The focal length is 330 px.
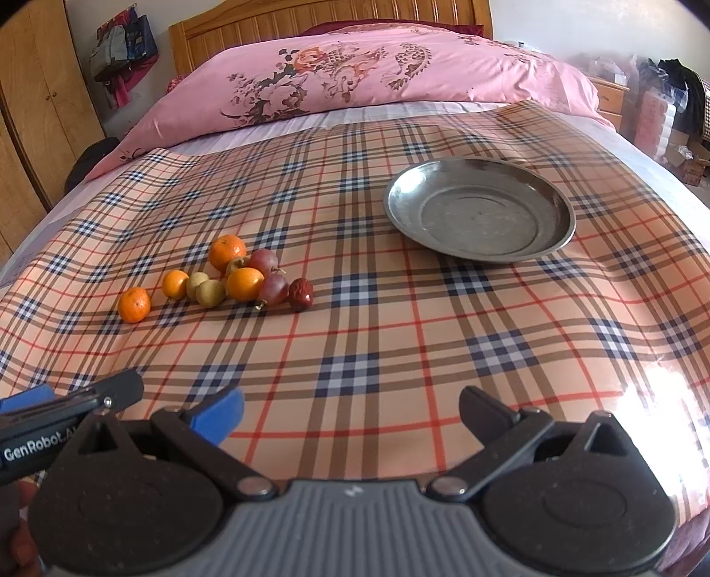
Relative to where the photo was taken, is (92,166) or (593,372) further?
(92,166)

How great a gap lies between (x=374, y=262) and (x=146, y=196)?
1.765 feet

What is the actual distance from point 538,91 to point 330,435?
107.9 centimetres

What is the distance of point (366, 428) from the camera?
0.171 m

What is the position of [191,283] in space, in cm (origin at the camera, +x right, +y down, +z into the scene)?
(-16.6, -2.9, 31.1)

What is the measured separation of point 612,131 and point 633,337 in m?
0.901

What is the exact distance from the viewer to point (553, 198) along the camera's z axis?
0.318 metres

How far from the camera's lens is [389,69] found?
2.335ft

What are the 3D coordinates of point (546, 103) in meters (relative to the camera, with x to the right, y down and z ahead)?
(0.575, -0.623, 0.724)

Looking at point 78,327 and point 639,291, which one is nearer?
point 639,291

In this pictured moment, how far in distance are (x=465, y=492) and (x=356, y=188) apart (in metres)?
0.409

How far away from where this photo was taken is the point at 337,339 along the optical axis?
9.80 inches

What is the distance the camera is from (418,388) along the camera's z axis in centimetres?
18.8

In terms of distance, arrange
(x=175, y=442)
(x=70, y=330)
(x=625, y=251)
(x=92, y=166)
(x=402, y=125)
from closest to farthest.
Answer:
1. (x=175, y=442)
2. (x=625, y=251)
3. (x=70, y=330)
4. (x=402, y=125)
5. (x=92, y=166)

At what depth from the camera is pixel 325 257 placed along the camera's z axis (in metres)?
0.329

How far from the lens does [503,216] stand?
0.336 metres

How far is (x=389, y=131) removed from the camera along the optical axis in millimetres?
522

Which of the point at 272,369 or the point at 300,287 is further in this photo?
the point at 300,287

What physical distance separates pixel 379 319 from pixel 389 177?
0.250 meters

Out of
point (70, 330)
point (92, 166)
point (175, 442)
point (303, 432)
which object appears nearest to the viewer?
point (175, 442)

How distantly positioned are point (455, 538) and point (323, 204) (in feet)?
1.303

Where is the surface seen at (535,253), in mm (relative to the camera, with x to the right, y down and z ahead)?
(158, -51, 255)

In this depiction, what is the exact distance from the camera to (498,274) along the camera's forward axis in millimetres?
279
